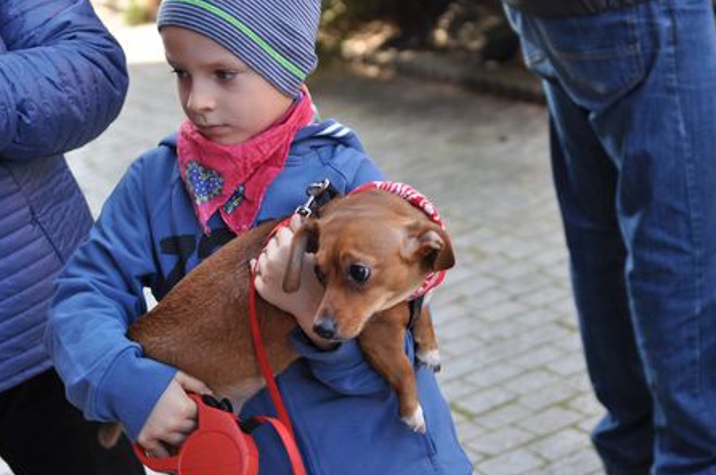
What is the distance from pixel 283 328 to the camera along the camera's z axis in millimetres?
2308

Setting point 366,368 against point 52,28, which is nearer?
point 366,368

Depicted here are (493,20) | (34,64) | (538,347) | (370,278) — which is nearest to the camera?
(370,278)

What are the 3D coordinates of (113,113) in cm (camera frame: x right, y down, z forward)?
(-53, -27, 287)

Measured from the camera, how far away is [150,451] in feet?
7.48

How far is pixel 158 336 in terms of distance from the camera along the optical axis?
2368 mm

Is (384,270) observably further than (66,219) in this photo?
No

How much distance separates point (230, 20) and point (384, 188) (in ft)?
1.28

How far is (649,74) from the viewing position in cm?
354

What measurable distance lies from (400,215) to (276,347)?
0.33 metres

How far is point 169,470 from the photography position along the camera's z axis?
232cm

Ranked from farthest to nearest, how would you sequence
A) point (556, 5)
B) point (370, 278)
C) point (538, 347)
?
point (538, 347)
point (556, 5)
point (370, 278)

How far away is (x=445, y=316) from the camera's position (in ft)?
19.1

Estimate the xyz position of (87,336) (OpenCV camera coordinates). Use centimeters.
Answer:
(-47, 17, 232)

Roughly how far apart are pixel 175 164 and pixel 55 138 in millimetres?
352

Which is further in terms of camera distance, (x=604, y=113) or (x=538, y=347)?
(x=538, y=347)

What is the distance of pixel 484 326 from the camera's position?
5667mm

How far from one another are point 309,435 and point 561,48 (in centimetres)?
166

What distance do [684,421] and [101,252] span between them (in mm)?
1987

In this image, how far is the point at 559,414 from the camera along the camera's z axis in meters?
4.78

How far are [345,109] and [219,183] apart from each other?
7129mm

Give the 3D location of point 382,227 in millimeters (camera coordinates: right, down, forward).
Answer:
(40, -17, 2160)

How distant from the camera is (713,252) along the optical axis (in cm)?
368
